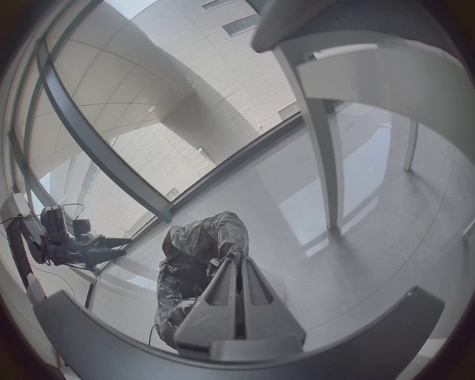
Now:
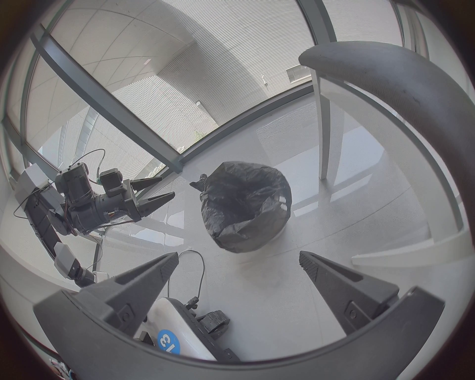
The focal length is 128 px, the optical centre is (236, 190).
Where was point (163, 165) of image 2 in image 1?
[153, 215]
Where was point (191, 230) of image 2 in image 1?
hidden
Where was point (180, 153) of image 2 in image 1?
[171, 201]
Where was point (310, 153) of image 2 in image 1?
[310, 190]
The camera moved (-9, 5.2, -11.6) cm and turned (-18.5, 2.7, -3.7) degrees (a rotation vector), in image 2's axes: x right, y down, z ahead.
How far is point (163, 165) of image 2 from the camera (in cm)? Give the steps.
In image 1: (153, 215)
Lens distortion: too large to triangulate
Depth ≈ 100.8 cm
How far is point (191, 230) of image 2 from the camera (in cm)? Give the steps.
In image 1: hidden, so can't triangulate
Depth ≈ 65.7 cm
